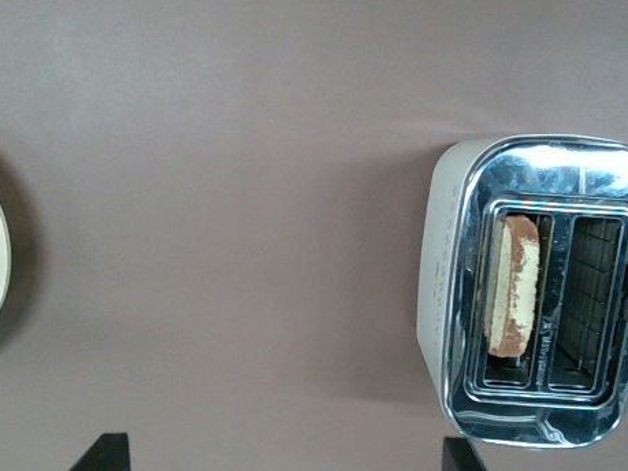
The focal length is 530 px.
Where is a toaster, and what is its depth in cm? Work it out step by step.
Location: (586, 192)
Endpoints: (516, 444), (554, 136)
Size in the image = sqrt((554 - 516)**2 + (444 - 136)**2) = 310 px
Physical size ~ 24.5 cm
Depth = focal length * physical size / size in the image = 530 * 24.5 / 310 = 41.9 cm
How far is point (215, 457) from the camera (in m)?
0.637
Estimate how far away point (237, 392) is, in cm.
62.0
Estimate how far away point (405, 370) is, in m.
0.609
